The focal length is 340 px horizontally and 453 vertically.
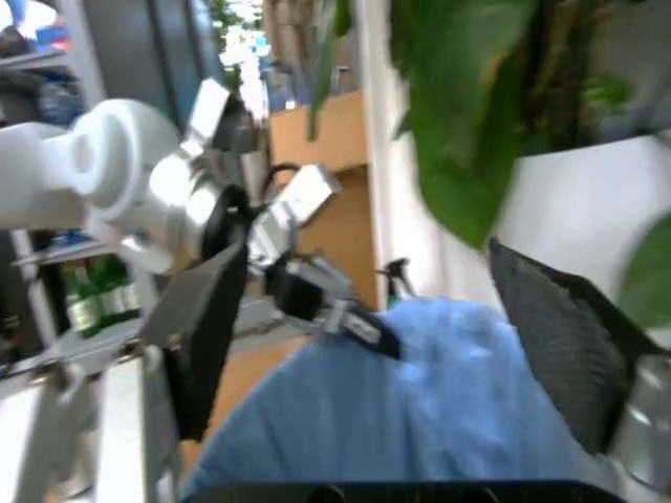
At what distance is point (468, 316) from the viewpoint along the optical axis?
0.270m

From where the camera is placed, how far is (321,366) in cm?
29.7

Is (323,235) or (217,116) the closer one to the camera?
(217,116)

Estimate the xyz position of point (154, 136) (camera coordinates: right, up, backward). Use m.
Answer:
(-0.167, 0.083, -0.318)

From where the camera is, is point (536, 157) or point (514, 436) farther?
point (536, 157)

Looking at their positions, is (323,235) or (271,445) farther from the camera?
(323,235)

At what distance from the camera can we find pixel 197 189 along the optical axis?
0.995 ft

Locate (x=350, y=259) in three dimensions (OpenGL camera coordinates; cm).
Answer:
(5.9, -1.3, -109.6)

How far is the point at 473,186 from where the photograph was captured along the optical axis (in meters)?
0.365

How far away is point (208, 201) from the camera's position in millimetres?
302

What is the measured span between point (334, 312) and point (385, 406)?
3.14 inches

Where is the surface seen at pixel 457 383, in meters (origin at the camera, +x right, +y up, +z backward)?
(0.102, -0.079, -0.277)

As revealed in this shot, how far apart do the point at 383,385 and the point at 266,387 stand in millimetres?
106

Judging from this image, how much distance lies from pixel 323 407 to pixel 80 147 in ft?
0.908

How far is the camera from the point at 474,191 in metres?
0.365

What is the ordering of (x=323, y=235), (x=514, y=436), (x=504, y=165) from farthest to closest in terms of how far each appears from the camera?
(x=323, y=235) → (x=504, y=165) → (x=514, y=436)

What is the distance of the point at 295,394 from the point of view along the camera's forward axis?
0.931ft

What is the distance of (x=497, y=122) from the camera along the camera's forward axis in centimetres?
33.3

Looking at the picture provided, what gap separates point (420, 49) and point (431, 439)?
0.298 meters

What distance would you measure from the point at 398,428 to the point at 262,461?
120mm

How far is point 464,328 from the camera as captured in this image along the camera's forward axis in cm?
27.2

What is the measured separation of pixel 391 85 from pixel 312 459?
1.362ft

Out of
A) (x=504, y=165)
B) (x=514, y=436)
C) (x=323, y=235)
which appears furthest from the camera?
(x=323, y=235)
